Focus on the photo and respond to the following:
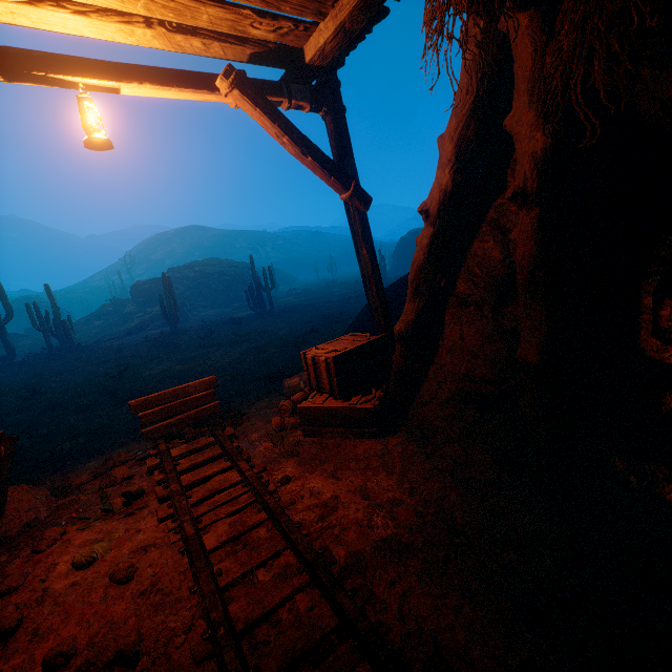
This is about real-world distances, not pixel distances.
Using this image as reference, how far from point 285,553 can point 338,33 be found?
4.74 m

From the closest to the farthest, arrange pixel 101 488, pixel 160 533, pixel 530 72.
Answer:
pixel 530 72 < pixel 160 533 < pixel 101 488

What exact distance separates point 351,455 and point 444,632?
6.60 ft

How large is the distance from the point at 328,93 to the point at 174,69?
174 centimetres

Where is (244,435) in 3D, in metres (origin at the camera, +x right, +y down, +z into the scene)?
(-1.42, 1.53, 5.19)

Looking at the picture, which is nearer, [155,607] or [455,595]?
[455,595]

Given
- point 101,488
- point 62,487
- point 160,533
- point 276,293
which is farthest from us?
point 276,293

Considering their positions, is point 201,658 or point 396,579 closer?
point 201,658

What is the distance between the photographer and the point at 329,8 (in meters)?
3.07

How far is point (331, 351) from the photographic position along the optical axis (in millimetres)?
4434

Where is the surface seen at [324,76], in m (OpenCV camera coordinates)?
(-0.14, -3.20, 4.14)

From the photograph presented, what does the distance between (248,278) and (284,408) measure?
29.5 meters

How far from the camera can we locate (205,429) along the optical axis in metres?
5.16

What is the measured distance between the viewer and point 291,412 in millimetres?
4910

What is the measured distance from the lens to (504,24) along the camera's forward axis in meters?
2.42

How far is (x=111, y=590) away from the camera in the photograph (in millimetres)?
2656

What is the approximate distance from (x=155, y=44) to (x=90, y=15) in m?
0.54

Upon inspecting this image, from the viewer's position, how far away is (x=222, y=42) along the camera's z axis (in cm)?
328

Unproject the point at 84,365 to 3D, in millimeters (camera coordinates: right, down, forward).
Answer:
(-10525, 1252, 14062)

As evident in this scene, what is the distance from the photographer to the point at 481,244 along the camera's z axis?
130 inches

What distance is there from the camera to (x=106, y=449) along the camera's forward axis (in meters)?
6.19

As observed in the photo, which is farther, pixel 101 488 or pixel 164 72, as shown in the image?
pixel 101 488

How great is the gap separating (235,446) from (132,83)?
13.7 feet
